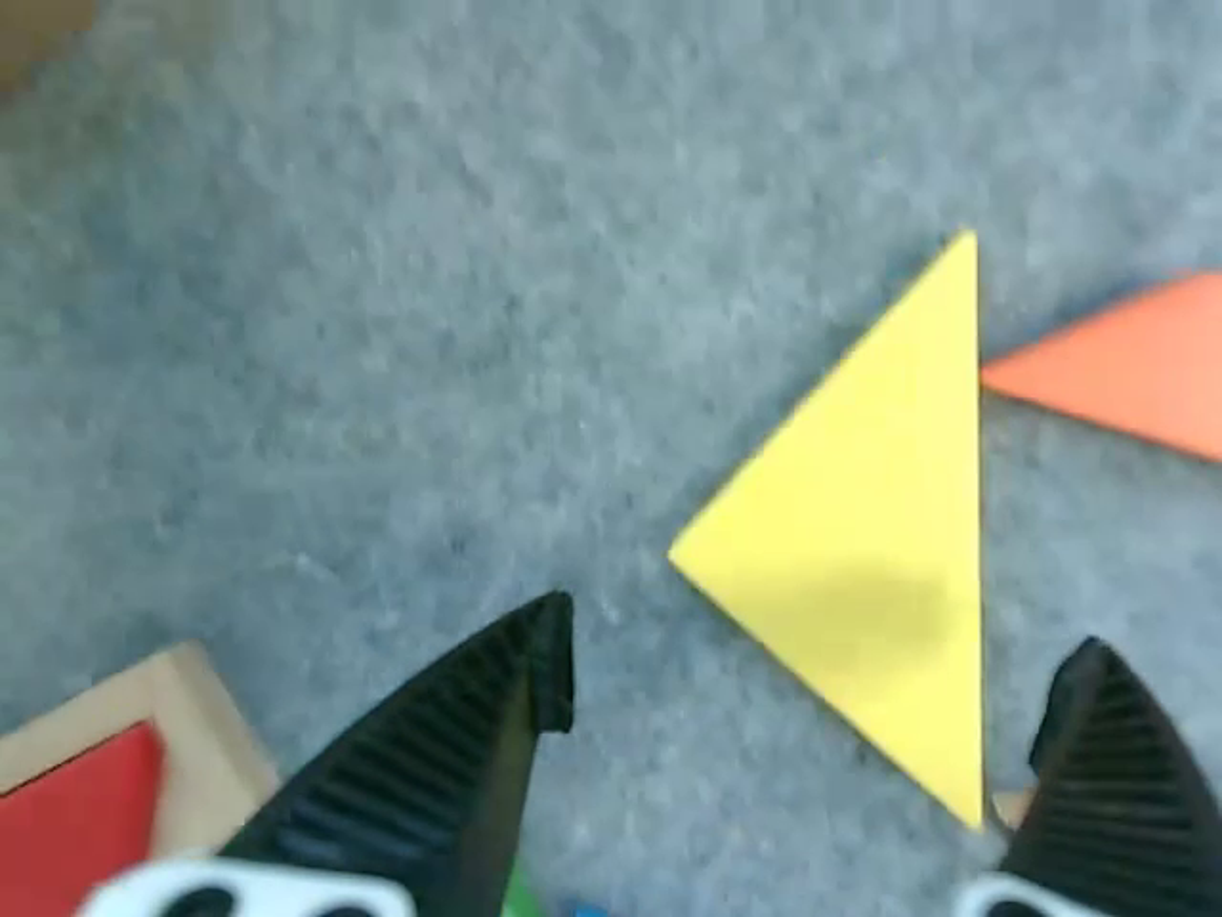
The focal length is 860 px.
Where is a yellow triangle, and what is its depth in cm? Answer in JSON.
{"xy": [862, 556], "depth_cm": 13.9}
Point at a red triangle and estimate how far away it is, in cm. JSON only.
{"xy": [69, 828], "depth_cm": 17.4}
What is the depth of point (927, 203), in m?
0.14
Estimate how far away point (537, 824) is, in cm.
16.6
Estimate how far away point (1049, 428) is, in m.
0.14
